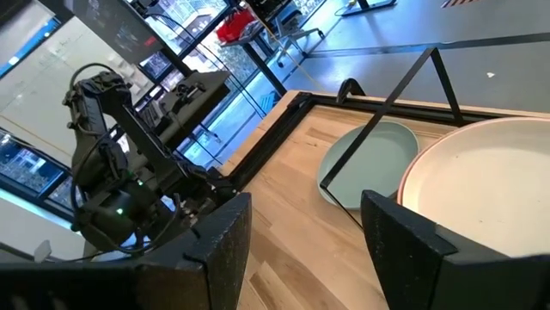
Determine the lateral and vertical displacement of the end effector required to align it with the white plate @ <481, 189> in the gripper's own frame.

right 21.9 centimetres and down 9.3 centimetres

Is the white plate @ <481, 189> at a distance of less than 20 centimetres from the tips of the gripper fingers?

nope

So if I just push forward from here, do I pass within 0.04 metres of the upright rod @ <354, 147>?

nope

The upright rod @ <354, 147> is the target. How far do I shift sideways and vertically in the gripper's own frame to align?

right 6.6 centimetres and down 3.9 centimetres

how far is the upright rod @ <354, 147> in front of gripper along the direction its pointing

18.1 centimetres

